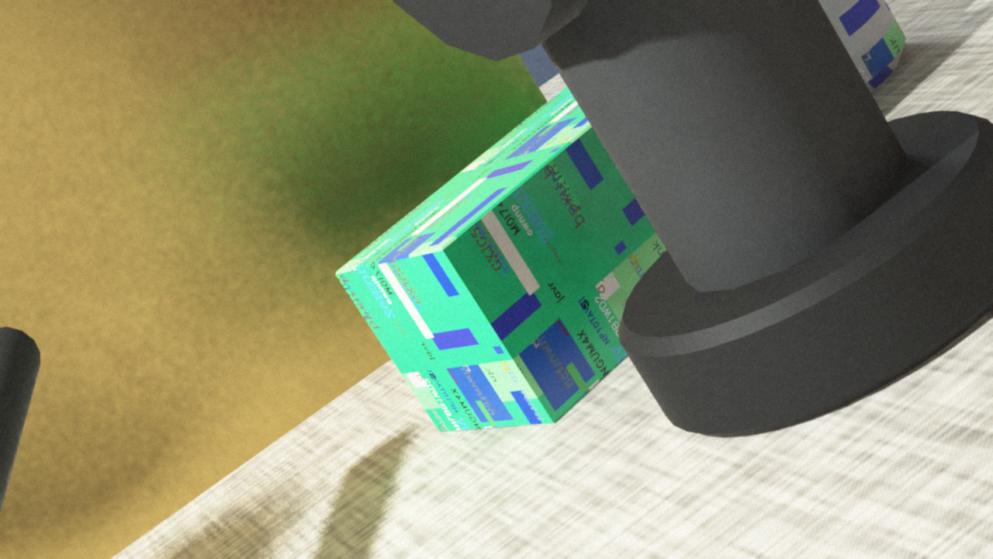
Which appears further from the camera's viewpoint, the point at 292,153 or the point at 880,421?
the point at 292,153

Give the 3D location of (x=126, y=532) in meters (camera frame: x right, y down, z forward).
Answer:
(-0.153, 0.104, 0.819)

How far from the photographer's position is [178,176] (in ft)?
2.669

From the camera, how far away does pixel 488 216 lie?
65.0 cm

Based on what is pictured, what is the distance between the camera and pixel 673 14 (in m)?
0.529

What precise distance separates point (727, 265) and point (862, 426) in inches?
2.53

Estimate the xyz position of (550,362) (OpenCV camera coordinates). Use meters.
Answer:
(0.018, 0.027, 0.657)

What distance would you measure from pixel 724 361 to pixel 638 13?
3.81 inches

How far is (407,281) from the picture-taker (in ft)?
2.188

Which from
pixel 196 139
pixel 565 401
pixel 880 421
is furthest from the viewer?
pixel 196 139

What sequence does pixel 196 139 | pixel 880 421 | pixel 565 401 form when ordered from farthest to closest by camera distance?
pixel 196 139 → pixel 565 401 → pixel 880 421

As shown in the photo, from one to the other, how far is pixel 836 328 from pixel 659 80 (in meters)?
0.082

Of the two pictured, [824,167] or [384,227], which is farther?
[384,227]

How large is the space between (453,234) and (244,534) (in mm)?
167

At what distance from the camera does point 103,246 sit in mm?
807

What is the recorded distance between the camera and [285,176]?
827 millimetres

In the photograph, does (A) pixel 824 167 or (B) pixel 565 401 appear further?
(B) pixel 565 401

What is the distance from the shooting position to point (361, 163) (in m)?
0.836

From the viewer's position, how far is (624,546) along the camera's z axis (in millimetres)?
537

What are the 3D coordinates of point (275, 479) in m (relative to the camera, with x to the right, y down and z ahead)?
(-0.088, 0.079, 0.785)

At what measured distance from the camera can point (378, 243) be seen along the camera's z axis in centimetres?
70.1

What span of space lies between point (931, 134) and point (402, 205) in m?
0.311

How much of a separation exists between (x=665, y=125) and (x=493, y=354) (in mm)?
141
